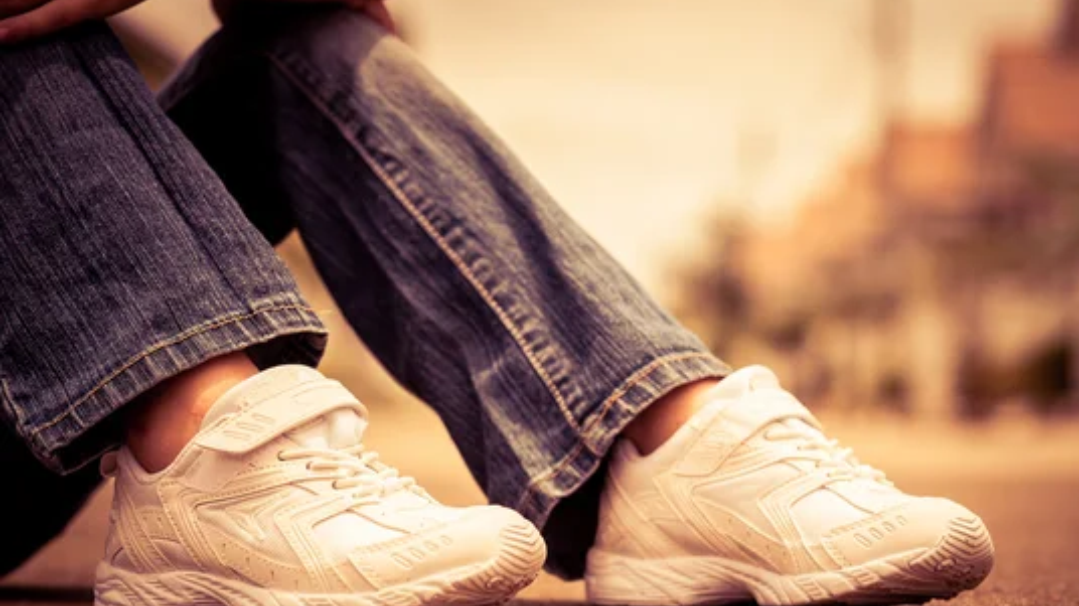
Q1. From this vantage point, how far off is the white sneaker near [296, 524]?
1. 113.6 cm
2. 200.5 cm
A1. 1. 113.6 cm

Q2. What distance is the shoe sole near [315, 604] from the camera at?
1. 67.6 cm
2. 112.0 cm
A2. 2. 112.0 cm

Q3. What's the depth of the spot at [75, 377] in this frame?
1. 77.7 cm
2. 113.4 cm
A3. 2. 113.4 cm

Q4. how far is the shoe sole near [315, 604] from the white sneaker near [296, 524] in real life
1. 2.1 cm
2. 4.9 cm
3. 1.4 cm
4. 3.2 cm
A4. 2. 4.9 cm

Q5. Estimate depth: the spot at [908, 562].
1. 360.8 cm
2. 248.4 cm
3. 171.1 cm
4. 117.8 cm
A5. 4. 117.8 cm

